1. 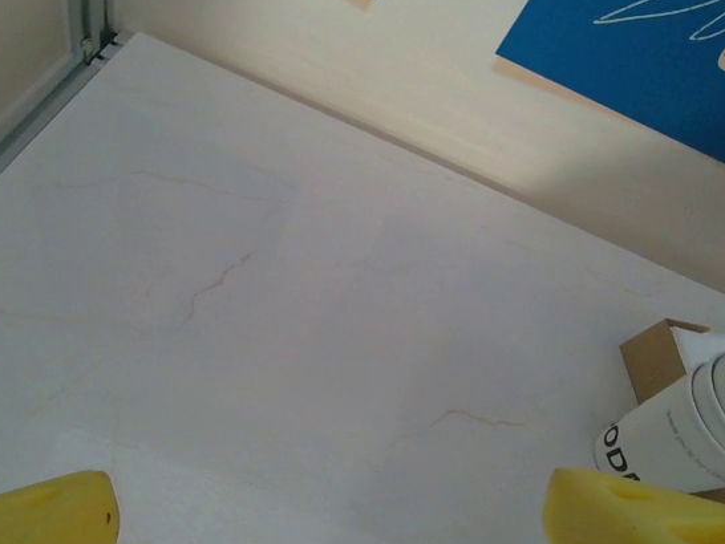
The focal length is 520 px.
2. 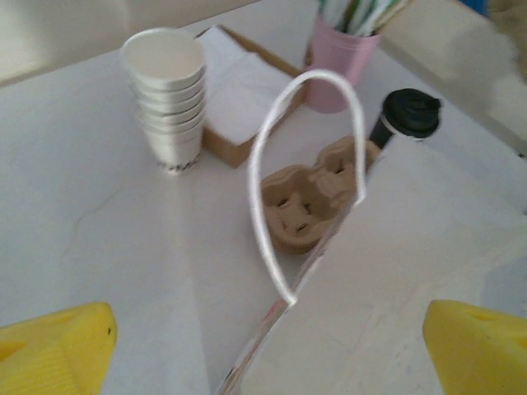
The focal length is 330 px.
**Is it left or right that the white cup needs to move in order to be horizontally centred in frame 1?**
left

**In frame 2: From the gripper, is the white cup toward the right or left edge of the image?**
left

